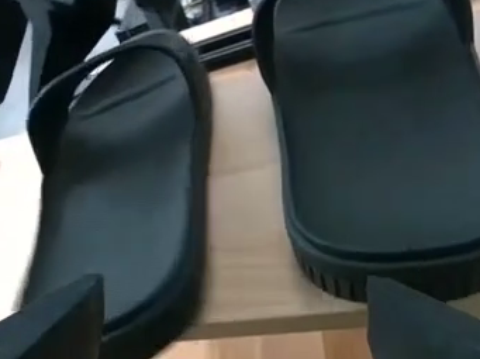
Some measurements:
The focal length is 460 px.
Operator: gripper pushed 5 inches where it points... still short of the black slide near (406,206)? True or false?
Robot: false
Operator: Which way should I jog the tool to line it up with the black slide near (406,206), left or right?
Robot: right
